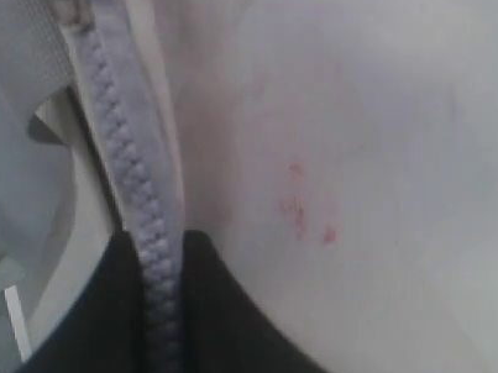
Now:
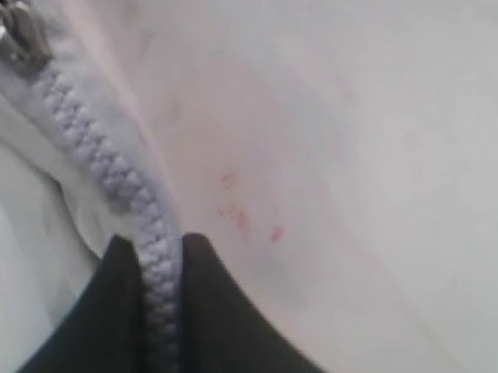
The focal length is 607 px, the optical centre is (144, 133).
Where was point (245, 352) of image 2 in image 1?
on the gripper
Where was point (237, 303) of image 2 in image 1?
on the gripper
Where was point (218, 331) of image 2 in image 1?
on the gripper
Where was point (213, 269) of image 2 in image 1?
on the gripper
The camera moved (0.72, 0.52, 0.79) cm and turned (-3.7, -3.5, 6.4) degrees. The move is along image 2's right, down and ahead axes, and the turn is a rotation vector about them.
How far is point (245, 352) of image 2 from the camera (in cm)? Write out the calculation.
Same point in image 1: it moves with the camera, so can't triangulate
Depth: about 7.7 cm
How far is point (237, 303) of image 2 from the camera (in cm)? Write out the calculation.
Same point in image 1: it moves with the camera, so can't triangulate
Depth: about 9.1 cm
